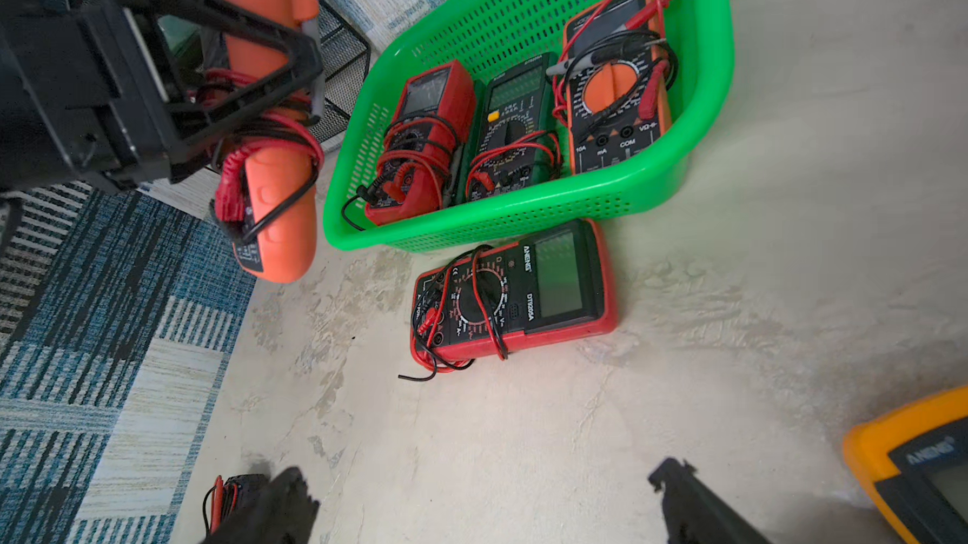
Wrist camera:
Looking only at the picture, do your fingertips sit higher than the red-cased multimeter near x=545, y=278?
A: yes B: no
B
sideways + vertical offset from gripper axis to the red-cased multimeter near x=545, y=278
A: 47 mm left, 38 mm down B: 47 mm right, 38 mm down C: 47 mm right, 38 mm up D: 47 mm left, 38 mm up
B
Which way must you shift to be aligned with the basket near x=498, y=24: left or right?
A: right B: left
A
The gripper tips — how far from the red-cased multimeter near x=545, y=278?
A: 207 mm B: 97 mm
A
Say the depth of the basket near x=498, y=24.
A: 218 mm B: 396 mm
B
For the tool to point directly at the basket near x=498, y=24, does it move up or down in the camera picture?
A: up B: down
A
